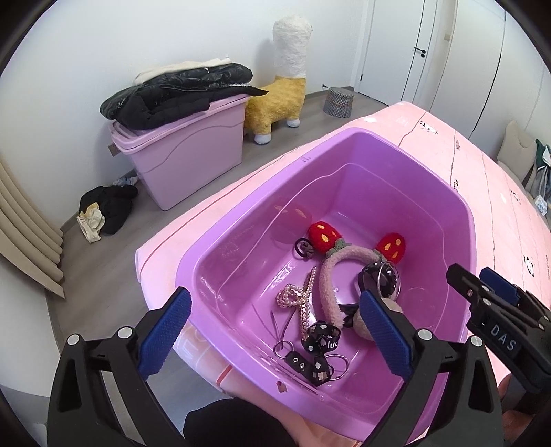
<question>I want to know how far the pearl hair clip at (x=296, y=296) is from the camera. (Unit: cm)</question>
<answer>approx. 29.9cm</answer>
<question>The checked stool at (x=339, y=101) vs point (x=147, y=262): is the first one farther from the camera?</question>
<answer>yes</answer>
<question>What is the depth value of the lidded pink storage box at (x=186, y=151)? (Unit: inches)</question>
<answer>approx. 34.4in</answer>
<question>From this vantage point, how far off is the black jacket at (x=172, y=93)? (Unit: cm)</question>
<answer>approx. 70.1cm</answer>
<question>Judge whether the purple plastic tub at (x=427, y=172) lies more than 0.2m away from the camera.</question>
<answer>yes</answer>
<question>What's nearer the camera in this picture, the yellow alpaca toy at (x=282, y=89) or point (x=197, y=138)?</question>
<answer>point (x=197, y=138)</answer>
